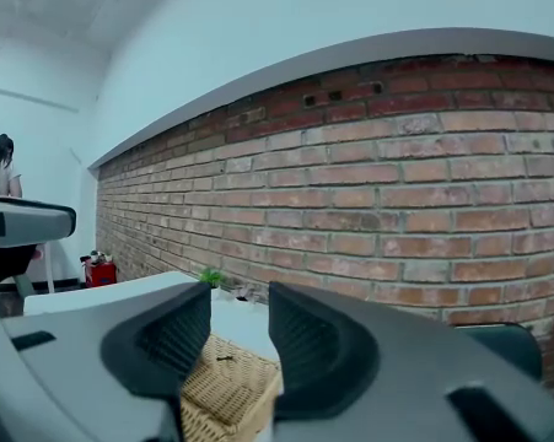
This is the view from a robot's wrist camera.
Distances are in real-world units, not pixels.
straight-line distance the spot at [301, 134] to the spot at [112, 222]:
158.7 centimeters.
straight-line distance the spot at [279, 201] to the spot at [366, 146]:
28.0 centimeters.
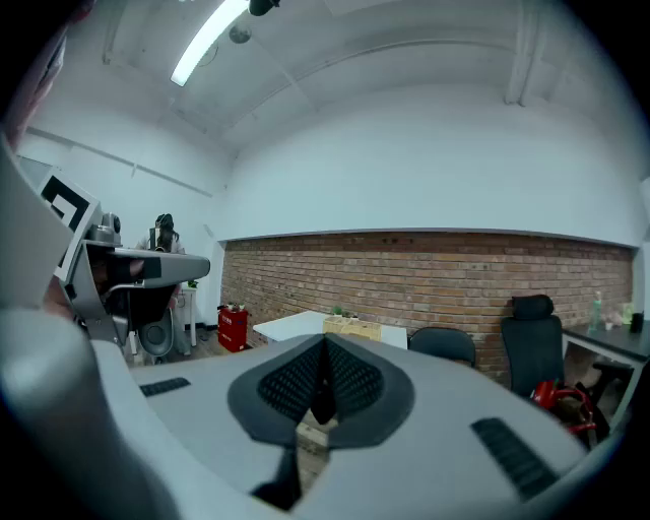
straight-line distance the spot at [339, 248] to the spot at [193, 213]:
215.5 centimeters.
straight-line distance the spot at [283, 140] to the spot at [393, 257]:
193.1 centimeters.
